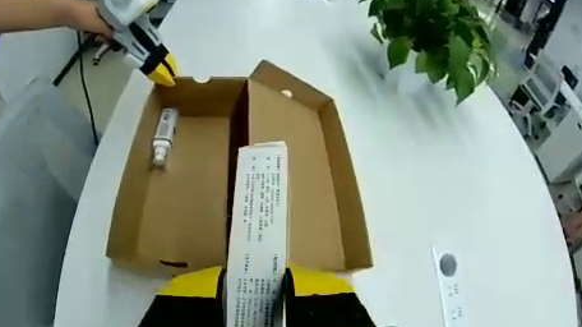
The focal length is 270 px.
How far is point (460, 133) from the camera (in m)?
0.53
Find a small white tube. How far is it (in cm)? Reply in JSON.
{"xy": [165, 133], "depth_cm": 41.4}
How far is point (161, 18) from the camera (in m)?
2.11
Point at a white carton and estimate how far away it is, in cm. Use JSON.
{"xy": [258, 242], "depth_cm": 12.3}
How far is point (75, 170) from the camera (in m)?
0.39
